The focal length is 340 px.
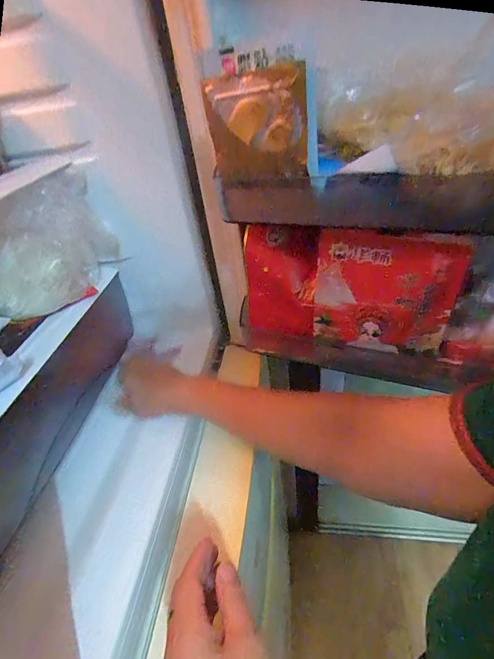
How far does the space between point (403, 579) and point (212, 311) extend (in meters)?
1.29

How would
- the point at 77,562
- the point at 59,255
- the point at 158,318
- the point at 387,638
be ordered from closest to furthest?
the point at 77,562 → the point at 59,255 → the point at 158,318 → the point at 387,638

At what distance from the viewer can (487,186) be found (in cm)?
23.8

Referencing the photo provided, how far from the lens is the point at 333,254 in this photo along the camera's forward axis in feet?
1.09

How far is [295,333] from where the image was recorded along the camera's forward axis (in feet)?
1.31

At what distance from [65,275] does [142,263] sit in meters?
0.13

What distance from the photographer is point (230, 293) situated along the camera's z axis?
0.52 meters

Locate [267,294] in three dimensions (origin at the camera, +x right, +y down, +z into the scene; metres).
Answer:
(0.024, -0.042, 0.401)

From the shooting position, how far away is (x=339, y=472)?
35.7 cm

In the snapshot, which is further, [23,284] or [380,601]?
[380,601]

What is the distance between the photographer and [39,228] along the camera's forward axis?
36.9 centimetres

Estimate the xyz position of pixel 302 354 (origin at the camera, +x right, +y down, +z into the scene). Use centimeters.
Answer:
(6.7, 3.0, 40.7)

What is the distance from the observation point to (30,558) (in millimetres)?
321

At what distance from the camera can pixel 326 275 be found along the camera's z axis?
1.140 ft

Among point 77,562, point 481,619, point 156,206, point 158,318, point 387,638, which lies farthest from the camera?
point 387,638

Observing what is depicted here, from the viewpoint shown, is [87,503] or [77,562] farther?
[87,503]

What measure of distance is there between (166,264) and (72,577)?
391 millimetres

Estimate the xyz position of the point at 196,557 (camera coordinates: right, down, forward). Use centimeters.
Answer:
(-4.1, 18.9, 28.2)

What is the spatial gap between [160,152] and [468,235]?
36.0cm

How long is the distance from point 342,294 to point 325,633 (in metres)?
1.33

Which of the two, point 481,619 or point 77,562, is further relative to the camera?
point 77,562

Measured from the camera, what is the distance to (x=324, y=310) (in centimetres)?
36.3

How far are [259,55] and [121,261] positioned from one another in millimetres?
336
